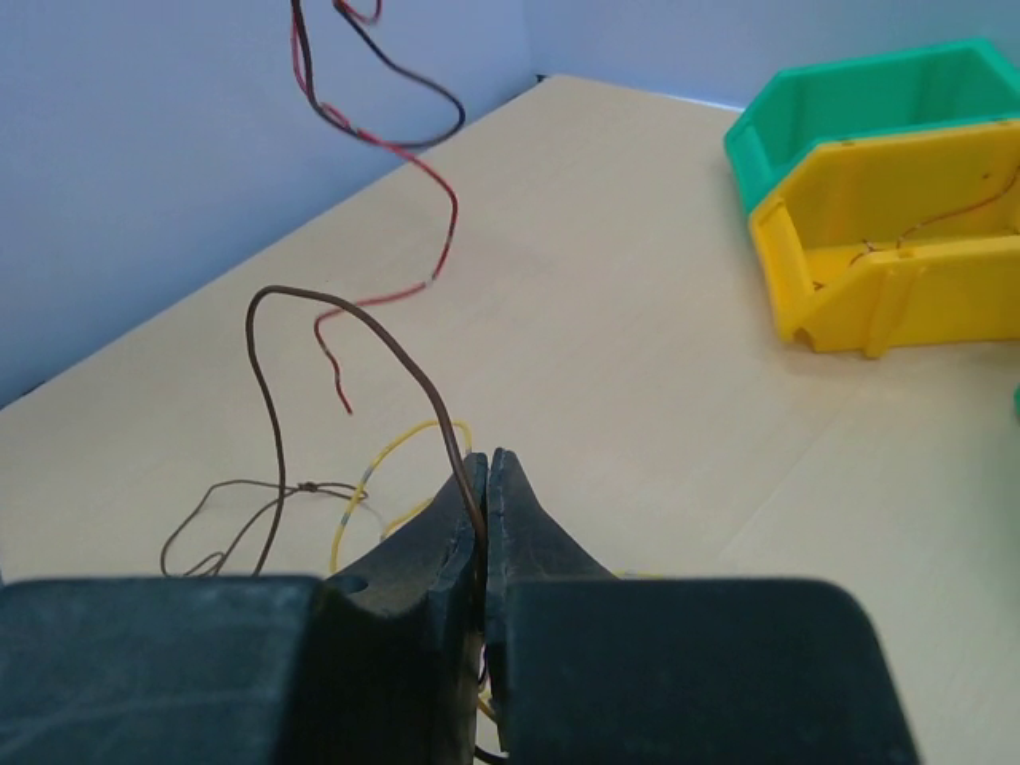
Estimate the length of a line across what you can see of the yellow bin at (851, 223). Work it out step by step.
Real size ≈ 13.0 cm
Edge pixels: (880, 137), (906, 343)
Size in the image = √((906 − 880)² + (343 − 137)²) = 208 px
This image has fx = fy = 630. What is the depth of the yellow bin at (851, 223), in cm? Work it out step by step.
Depth = focal length × real size / size in the image = 630 × 13.0 / 208 = 39.4 cm
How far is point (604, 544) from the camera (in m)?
0.33
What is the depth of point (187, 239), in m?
0.60
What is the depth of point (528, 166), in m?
0.62
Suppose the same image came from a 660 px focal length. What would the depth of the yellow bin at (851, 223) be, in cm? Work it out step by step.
Depth = focal length × real size / size in the image = 660 × 13.0 / 208 = 41.2 cm
